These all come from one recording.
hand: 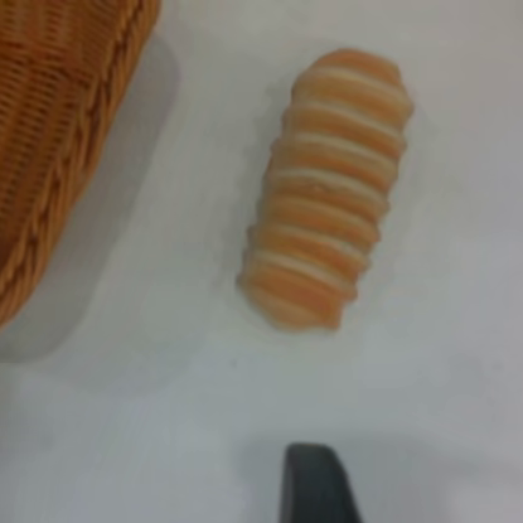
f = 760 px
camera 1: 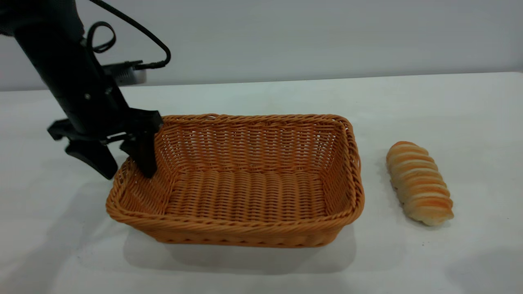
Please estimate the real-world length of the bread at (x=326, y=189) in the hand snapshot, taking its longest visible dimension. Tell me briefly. Best guess, 14.8 cm.
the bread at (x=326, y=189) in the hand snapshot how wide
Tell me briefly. Looks like 6.2 cm.
